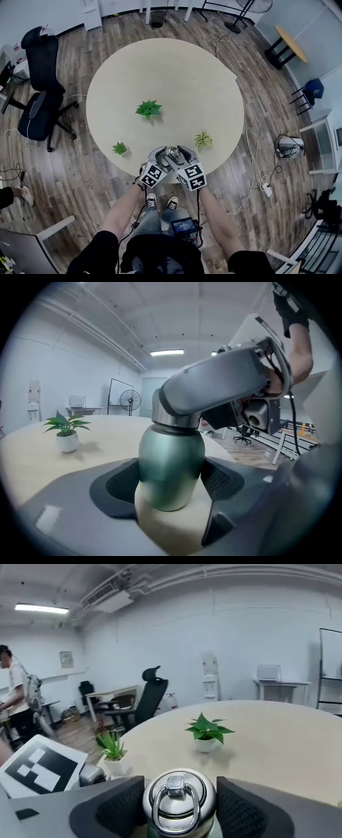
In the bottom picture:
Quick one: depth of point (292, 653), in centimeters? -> Approx. 176.5 cm
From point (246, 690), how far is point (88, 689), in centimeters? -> Approx. 448.2 cm
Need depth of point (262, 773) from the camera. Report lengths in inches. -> Approx. 8.4 in
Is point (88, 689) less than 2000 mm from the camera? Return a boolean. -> False
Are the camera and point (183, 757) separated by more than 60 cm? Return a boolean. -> False
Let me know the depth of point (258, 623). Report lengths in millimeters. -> Approx. 1930 mm
